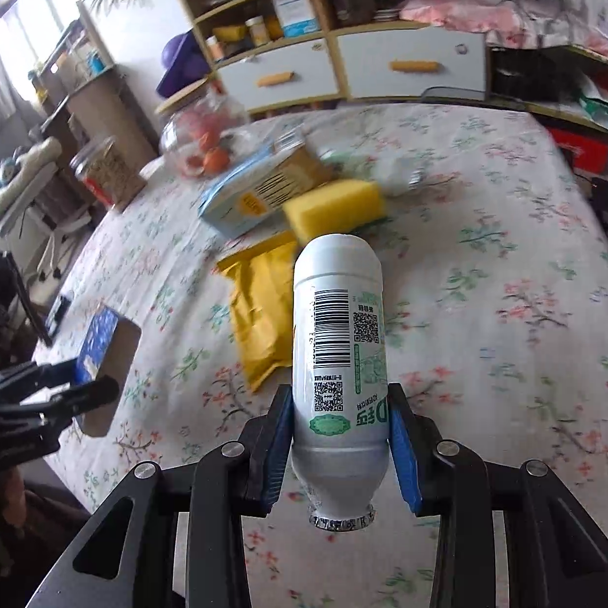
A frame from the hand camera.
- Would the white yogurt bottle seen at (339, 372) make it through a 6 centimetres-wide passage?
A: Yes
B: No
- A: Yes
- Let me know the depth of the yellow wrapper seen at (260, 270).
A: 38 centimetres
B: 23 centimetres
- B: 23 centimetres
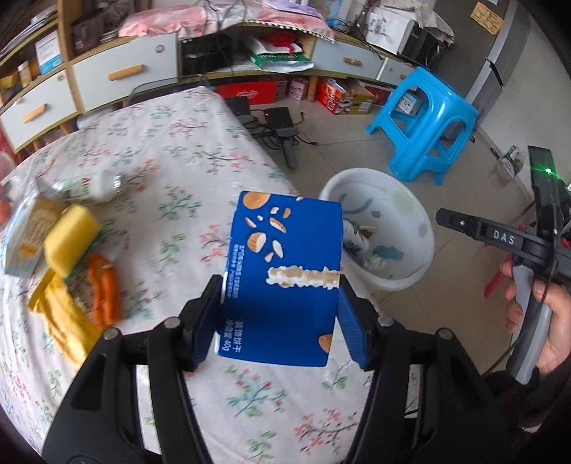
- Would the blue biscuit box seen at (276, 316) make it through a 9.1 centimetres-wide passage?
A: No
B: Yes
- B: Yes
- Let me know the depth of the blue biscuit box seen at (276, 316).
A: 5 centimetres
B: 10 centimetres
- B: 10 centimetres
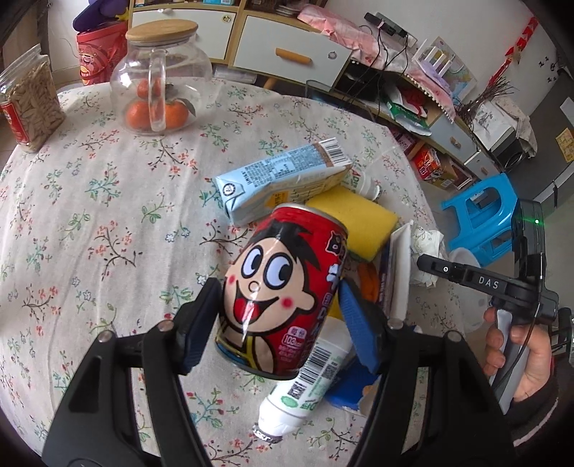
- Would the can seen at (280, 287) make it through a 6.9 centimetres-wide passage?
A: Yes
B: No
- A: Yes
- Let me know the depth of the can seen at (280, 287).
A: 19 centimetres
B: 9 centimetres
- B: 9 centimetres
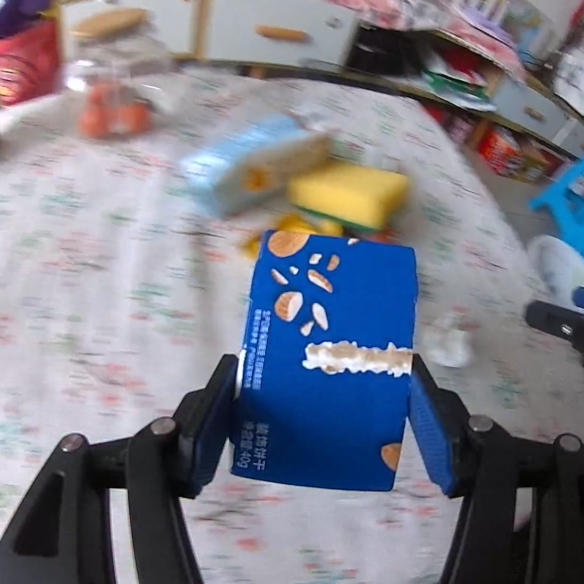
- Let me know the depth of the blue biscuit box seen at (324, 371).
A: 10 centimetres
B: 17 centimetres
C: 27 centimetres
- A: 10 centimetres
